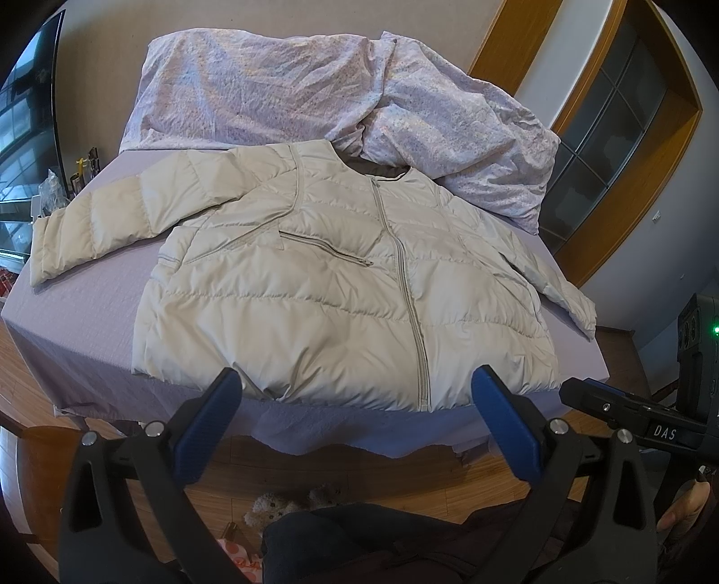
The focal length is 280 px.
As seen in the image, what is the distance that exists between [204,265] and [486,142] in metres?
0.686

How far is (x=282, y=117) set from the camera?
0.496 meters

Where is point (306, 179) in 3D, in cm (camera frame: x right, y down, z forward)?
(-9.4, -21.2, 46.0)

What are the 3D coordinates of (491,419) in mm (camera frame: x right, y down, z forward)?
(52, 48, 92)

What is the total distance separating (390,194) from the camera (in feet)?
1.760

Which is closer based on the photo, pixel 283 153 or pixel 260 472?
pixel 283 153

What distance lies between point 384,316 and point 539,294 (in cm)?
44.0

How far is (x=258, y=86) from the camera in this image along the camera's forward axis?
43.8 cm

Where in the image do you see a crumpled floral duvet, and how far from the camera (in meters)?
[314, 85], 0.475 meters

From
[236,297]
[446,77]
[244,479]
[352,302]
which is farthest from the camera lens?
[244,479]

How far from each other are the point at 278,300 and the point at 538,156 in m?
0.859

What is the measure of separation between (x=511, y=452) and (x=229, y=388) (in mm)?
107

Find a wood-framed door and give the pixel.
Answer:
(629,134)

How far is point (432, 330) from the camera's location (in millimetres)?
323

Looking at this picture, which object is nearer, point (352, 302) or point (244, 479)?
point (352, 302)

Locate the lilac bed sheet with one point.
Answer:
[90, 314]

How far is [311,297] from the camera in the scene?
27.0 centimetres

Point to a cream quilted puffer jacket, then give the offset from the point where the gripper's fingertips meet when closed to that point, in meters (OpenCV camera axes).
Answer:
(341, 279), offset (-0.019, -0.055, 0.182)

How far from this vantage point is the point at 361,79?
50.3 cm

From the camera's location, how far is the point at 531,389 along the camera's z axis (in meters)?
0.312

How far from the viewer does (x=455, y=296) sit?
35.3cm
